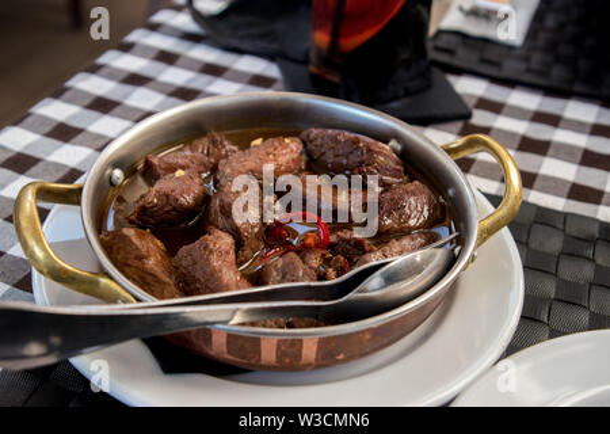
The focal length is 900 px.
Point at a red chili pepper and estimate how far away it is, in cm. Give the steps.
Pixel: (311, 219)
Opposite edges: (288, 213), (330, 239)
Span in the image = √((330 − 288)² + (239 − 213)²) = 49 px
Actual span ≈ 2.1 cm
Distance = focal length × actual span ÷ span in the image = 900 × 2.1 ÷ 49 = 38.6 cm
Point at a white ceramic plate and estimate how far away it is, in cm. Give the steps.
Pixel: (342, 384)
Opposite edges: (73, 360), (509, 339)
Span in the image = √((509 − 73)² + (360 − 339)²) = 437 px
Actual span ≈ 16.3 cm
Distance = focal length × actual span ÷ span in the image = 900 × 16.3 ÷ 437 = 33.6 cm
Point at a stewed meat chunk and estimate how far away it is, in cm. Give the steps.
Pixel: (252, 167)
Opposite edges: (237, 261), (277, 137)
Span in the image = √((277 − 237)² + (261 − 137)²) = 130 px
Actual span ≈ 5.7 cm
Distance = focal length × actual span ÷ span in the image = 900 × 5.7 ÷ 130 = 39.5 cm
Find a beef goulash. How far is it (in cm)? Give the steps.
Pixel: (282, 250)
Opposite edges: (100, 231), (442, 198)
Span in the image = √((442 − 100)² + (231 − 198)²) = 344 px
Actual span ≈ 14.6 cm
Distance = focal length × actual span ÷ span in the image = 900 × 14.6 ÷ 344 = 38.2 cm
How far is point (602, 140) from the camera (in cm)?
51.3
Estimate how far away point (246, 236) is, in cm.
37.3
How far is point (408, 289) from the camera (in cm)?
33.0
